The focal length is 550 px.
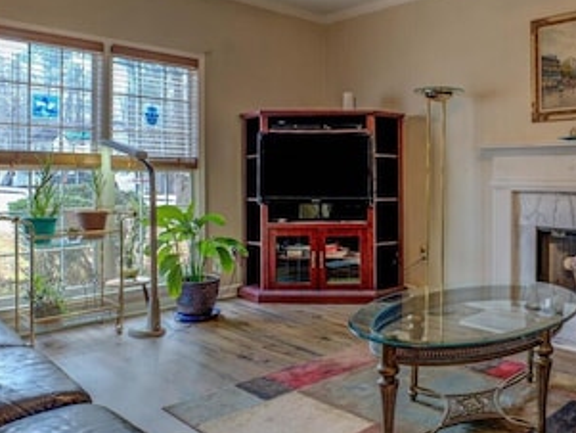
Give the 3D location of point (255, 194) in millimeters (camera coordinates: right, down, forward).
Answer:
(-251, -208, 5223)

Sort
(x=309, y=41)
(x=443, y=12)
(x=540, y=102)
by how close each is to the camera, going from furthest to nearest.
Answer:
(x=309, y=41) > (x=443, y=12) > (x=540, y=102)

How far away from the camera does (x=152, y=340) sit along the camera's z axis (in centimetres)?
398

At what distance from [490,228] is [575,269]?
85 centimetres

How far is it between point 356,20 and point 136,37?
2039mm

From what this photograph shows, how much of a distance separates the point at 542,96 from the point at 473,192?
96 centimetres

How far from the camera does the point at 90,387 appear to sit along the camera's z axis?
3182 millimetres

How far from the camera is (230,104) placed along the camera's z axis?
5134 millimetres

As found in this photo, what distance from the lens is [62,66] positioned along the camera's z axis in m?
4.37

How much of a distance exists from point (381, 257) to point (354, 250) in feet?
0.87

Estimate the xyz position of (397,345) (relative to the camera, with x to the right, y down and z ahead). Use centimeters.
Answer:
(41, 47, 198)

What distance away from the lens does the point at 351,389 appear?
2827mm

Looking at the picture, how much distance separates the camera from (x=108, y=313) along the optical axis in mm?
4616

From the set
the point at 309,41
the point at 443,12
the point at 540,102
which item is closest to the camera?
the point at 540,102

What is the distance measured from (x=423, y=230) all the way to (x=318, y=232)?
944 mm

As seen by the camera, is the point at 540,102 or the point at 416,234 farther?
the point at 416,234

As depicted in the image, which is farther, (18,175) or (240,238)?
(240,238)

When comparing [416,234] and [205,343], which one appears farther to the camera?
[416,234]

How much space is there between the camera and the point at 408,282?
4963 mm

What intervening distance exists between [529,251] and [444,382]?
157cm

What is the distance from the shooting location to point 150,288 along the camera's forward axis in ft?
14.2

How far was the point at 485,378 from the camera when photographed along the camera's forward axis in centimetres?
277

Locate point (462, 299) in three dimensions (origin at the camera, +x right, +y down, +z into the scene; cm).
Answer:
(94, 45, 281)
